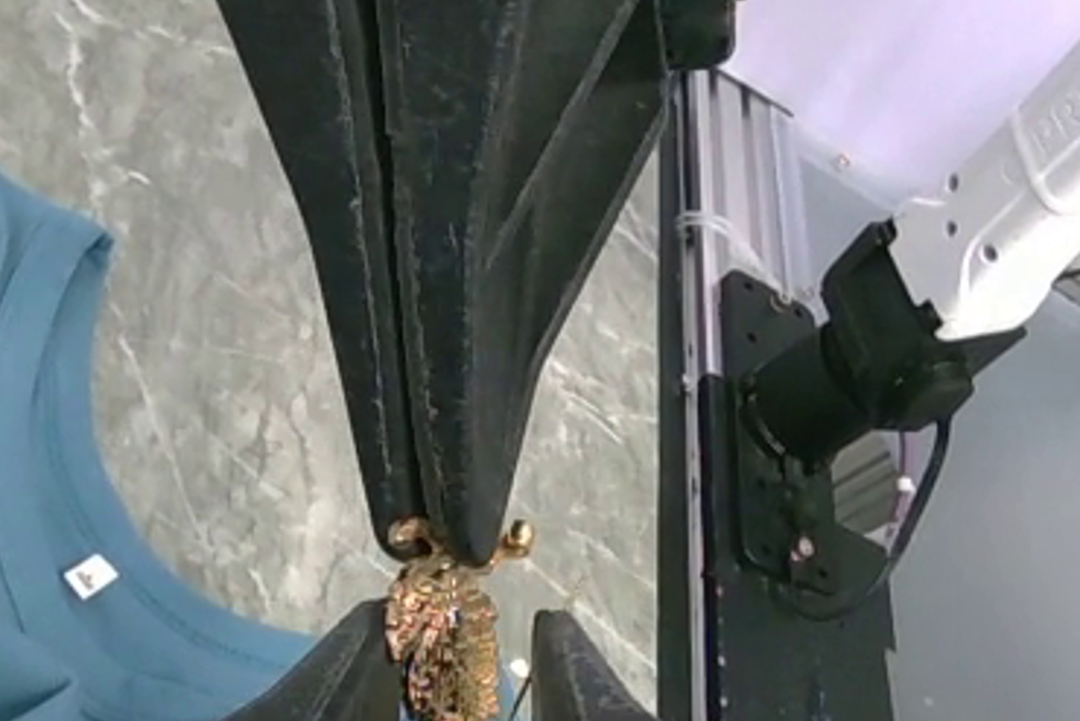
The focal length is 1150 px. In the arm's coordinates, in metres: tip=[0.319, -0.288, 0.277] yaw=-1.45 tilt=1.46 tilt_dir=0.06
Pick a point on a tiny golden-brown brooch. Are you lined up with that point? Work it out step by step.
Tiny golden-brown brooch: at (448, 652)
Spot straight below the gripper: (464, 633)
Gap right in the picture ≈ -0.006 m
Gap up in the picture ≈ -0.007 m
Picture right, in the arm's axes = (cos(yaw), sin(yaw)) = (cos(-1.45), sin(-1.45)) = (0.121, -0.993)
Picture up, in the arm's axes = (-sin(yaw), cos(yaw)) = (0.993, 0.121)
Move = gap right × picture right + gap up × picture up = -0.006 × (0.121, -0.993) + (-0.007) × (0.993, 0.121) = (-0.008, 0.005) m
Target = tip + move = (0.319, -0.288) + (-0.008, 0.005) = (0.311, -0.283) m
Length of the move = √((-0.008)² + 0.005²) = 0.009 m
Lined up (within 0.02 m)? 0.009 < 0.02, so yes
